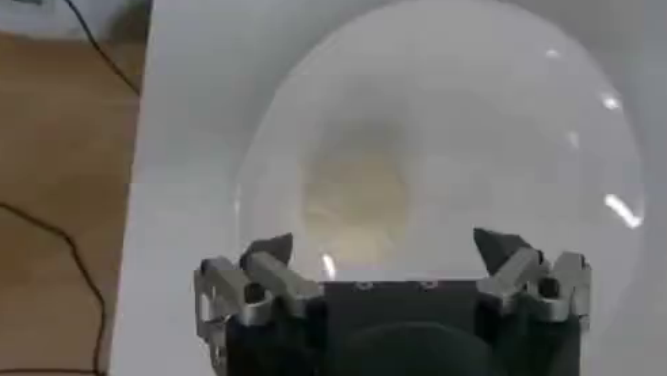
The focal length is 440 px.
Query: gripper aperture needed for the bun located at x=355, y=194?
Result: 7.6 centimetres.
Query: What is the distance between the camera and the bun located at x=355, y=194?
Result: 32.4 centimetres.
